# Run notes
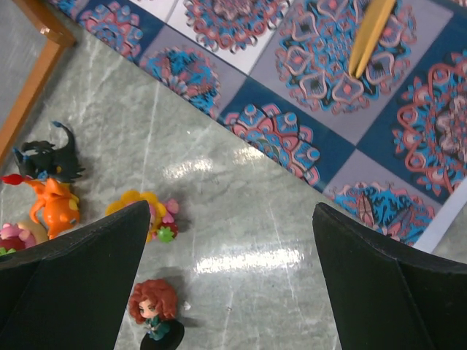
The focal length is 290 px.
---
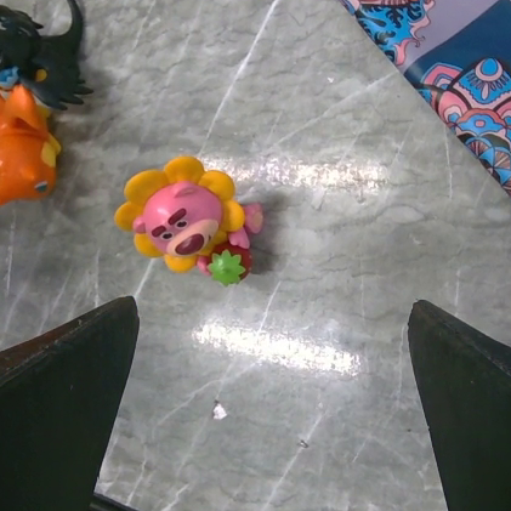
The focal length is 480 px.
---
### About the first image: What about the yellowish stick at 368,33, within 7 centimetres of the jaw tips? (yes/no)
No

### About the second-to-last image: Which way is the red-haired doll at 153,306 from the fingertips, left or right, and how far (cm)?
7.9 centimetres left or so.

